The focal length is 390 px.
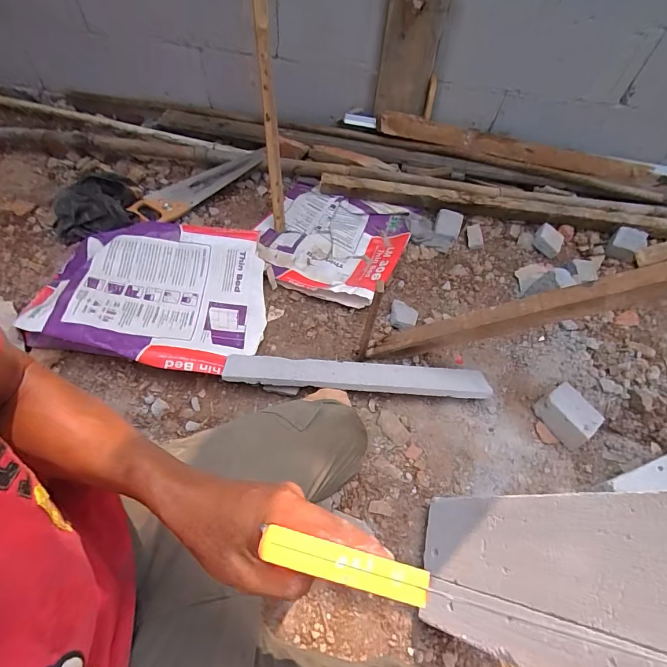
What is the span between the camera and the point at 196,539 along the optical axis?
0.279 metres

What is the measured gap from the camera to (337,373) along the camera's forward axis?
85.4 cm

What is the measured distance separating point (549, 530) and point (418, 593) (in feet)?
1.045

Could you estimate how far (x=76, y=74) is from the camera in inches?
51.29

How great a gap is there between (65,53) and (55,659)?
1648 mm

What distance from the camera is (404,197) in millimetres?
1174

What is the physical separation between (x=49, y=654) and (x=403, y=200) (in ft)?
3.881

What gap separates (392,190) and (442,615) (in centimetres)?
103.5

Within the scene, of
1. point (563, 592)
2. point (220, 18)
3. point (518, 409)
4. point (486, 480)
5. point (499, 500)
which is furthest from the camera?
point (220, 18)

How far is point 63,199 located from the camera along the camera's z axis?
1022 millimetres

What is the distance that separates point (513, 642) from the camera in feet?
1.557

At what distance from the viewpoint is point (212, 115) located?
1.303 m

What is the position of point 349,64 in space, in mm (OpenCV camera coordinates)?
(47, -795, 1145)

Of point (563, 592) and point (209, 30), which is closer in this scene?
point (563, 592)

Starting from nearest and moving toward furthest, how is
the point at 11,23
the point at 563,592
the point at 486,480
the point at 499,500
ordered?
the point at 563,592 → the point at 499,500 → the point at 486,480 → the point at 11,23

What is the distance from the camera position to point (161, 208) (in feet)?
3.557

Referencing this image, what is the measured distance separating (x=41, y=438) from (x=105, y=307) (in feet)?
2.003

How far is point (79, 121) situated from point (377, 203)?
3.443ft

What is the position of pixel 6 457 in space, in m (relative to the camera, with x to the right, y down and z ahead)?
(-0.212, 0.080, 0.251)

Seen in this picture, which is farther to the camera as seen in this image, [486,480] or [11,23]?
[11,23]

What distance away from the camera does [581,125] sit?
1.242m

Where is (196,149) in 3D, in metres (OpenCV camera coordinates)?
(-0.426, -0.572, 1.204)
